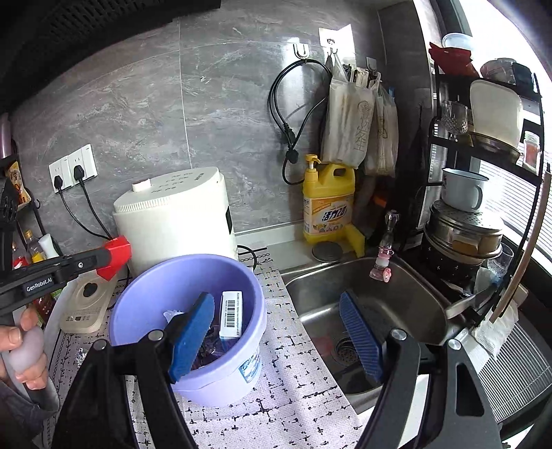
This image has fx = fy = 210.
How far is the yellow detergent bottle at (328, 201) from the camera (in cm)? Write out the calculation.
Real size ~ 20.4 cm
Endpoints: (328, 163), (328, 240)
Size in the image = 240 - 163 = 77 px
Depth = focal length * real size / size in the image = 210 * 20.4 / 77 = 55.6 cm
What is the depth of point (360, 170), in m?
0.547
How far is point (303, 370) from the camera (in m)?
0.286
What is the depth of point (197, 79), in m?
0.362
